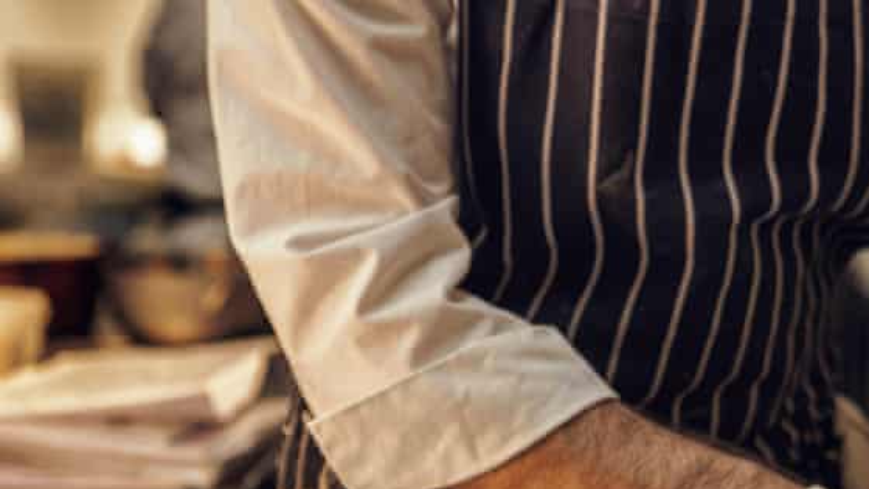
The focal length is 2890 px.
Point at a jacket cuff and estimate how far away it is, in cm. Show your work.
Location: (457, 416)
Edges: (332, 466), (587, 364)
Apparent size = sqrt((587 - 332)**2 + (466 - 364)**2) = 275 px
Real size ~ 16.7 cm
Distance from the camera = focal length * real size / apparent size = 2890 * 16.7 / 275 = 175.5 cm
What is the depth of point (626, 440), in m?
1.768
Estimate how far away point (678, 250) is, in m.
1.909
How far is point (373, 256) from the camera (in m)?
1.747
